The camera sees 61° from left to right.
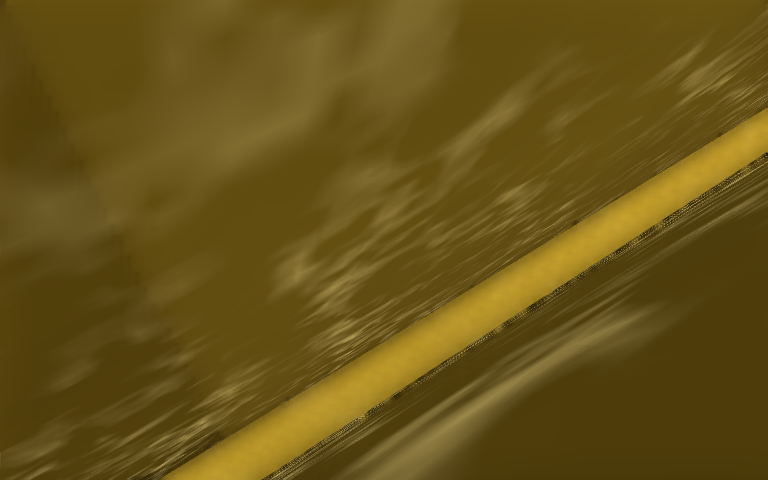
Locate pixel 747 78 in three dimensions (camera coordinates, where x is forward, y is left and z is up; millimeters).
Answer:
(600, -336, 149)

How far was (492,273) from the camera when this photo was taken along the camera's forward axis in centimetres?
97.5

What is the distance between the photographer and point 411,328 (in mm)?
962

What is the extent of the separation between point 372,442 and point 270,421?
29.77 inches

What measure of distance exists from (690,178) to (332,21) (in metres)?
1.18

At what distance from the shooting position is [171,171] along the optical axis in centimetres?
13.4

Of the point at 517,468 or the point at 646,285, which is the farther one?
the point at 646,285

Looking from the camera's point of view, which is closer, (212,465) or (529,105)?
(529,105)

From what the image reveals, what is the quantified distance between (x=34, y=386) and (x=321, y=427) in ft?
2.34

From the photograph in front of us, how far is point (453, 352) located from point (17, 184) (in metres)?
0.89

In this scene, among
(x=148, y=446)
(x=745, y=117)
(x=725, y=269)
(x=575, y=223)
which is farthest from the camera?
(x=745, y=117)

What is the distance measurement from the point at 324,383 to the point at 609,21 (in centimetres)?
76.5

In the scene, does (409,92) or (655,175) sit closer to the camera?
(409,92)

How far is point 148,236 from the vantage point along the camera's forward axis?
6.15 inches

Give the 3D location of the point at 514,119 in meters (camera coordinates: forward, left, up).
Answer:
(0.254, -0.051, 0.047)

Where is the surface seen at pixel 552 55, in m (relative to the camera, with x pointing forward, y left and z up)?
(0.210, -0.055, 0.060)

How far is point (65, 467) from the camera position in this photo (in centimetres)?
36.9

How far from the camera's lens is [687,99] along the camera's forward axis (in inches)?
19.36

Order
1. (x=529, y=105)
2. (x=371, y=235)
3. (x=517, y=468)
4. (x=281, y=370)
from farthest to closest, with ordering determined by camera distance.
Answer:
(x=281, y=370) > (x=371, y=235) > (x=529, y=105) > (x=517, y=468)

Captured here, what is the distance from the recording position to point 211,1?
9.6 cm

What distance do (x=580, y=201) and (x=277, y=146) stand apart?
2.106 feet

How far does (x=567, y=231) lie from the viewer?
42.23 inches

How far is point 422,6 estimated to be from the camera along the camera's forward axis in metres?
0.13
